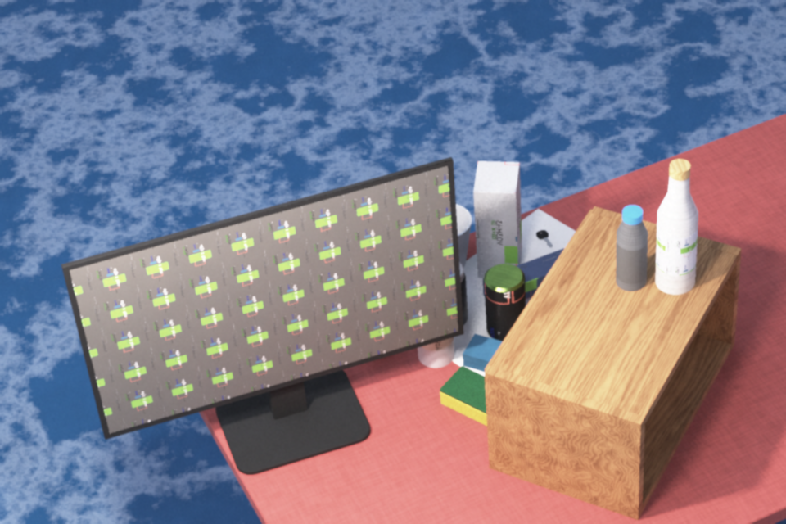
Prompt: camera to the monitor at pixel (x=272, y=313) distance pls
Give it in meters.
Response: 2.95 meters

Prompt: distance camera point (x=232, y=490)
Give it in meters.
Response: 3.86 meters

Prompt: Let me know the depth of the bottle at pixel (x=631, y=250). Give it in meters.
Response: 2.93 meters

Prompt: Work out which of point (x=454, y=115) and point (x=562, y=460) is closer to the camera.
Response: point (x=562, y=460)

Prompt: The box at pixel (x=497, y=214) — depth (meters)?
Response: 3.23 meters

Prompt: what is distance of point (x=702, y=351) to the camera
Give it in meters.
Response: 3.15 meters

